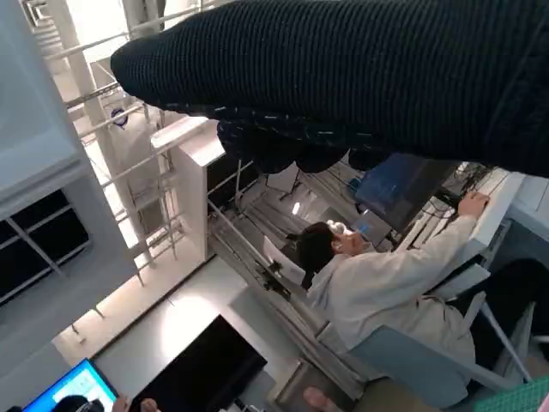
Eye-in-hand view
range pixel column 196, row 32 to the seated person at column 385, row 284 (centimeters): 105.9
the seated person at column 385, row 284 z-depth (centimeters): 103.3
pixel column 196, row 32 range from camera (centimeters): 7.4
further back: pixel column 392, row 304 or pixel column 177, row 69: pixel column 392, row 304
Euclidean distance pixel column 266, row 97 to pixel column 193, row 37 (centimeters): 2.1
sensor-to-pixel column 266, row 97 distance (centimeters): 7.0
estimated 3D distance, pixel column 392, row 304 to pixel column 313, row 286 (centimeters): 26.3
